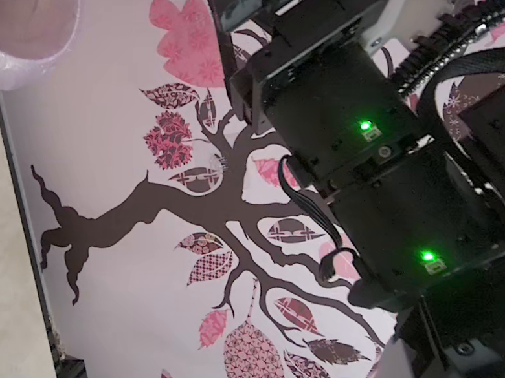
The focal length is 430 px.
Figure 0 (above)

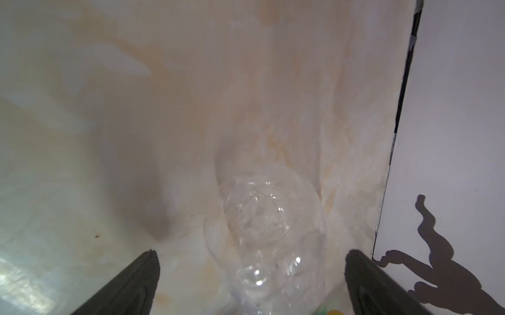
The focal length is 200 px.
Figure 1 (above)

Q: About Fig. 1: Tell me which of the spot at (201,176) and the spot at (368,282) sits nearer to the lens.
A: spot at (368,282)
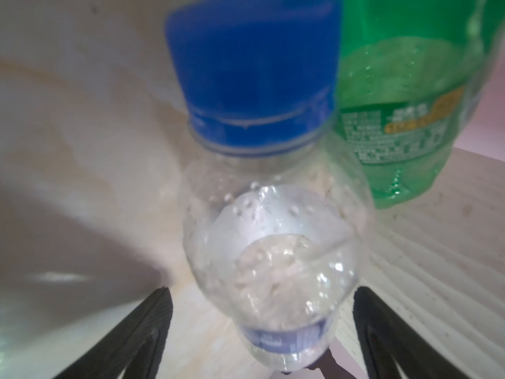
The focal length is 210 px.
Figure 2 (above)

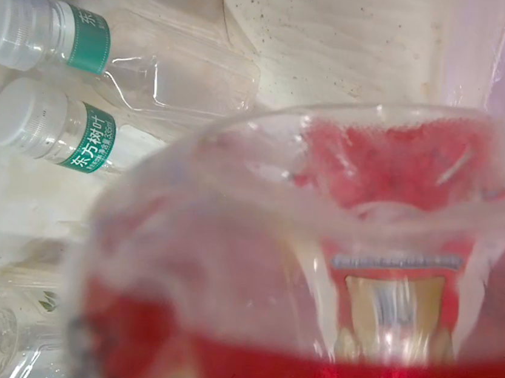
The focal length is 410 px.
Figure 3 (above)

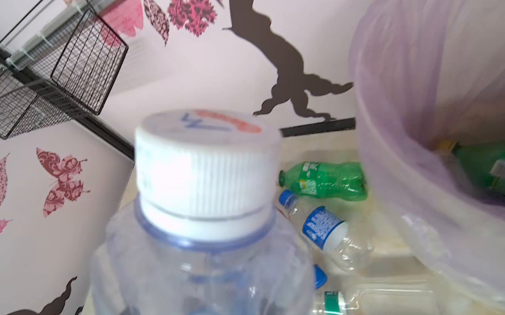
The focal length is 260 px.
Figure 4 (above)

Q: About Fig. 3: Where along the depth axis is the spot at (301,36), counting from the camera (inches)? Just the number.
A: 12.1
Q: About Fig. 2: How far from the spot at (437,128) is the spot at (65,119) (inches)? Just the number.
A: 3.9
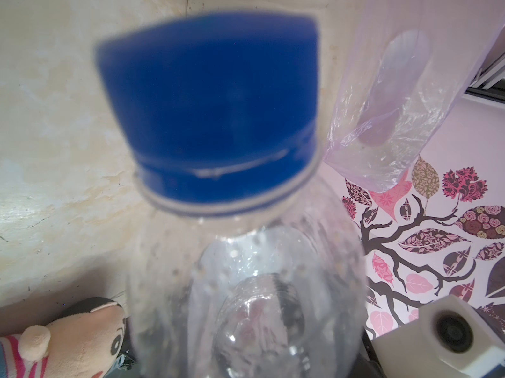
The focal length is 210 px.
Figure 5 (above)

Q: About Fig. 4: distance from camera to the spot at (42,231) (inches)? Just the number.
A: 23.5
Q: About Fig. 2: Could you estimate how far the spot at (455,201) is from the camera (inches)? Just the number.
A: 5.8
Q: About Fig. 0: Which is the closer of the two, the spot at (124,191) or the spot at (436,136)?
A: spot at (436,136)
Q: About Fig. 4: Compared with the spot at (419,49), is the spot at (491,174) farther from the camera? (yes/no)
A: yes
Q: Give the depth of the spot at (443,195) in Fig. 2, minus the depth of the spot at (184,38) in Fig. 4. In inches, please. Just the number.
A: -13.0
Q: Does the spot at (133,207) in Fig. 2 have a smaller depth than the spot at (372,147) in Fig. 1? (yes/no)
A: yes
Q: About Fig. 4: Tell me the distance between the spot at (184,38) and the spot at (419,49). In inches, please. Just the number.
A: 14.1
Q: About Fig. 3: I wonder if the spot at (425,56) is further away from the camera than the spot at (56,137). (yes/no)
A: no
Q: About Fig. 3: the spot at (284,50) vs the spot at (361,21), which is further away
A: spot at (284,50)
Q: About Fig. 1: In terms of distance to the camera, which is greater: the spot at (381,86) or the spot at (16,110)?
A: spot at (381,86)
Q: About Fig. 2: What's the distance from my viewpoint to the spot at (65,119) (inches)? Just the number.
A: 2.0
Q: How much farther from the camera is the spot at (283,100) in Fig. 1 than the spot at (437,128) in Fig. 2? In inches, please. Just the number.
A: 2.2
